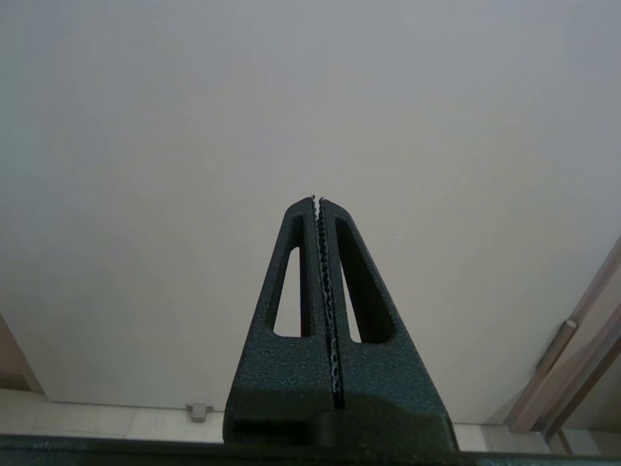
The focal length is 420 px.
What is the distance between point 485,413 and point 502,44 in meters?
0.688

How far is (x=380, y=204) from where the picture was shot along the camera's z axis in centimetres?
52.2

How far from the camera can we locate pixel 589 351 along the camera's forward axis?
67.7 cm

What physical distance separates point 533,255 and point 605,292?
11.6 cm

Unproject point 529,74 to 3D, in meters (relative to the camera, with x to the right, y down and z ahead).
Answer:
(0.217, -0.157, 0.427)

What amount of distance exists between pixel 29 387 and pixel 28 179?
1.851 feet

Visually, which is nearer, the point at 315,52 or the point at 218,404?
the point at 315,52

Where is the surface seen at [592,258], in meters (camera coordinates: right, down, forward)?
(0.367, 0.033, 0.566)

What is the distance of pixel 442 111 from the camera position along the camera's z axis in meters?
0.450

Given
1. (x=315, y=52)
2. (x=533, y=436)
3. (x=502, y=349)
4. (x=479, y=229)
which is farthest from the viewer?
(x=533, y=436)

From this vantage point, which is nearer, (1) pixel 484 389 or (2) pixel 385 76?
(2) pixel 385 76

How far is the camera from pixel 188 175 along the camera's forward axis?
1.637 ft

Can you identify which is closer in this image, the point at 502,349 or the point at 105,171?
the point at 105,171

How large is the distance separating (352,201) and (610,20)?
29.6 cm

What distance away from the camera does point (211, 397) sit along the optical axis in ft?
2.620

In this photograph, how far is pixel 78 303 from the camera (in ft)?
2.109

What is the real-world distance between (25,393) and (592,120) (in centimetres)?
107.7

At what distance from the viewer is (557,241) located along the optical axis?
0.549m

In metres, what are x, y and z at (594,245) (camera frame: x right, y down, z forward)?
(0.361, 0.016, 0.554)

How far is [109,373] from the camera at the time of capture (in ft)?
2.493

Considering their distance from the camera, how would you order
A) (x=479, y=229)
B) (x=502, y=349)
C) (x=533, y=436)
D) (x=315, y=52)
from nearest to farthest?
(x=315, y=52) → (x=479, y=229) → (x=502, y=349) → (x=533, y=436)

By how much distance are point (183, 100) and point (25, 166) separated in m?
0.233

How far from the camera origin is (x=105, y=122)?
0.459 meters
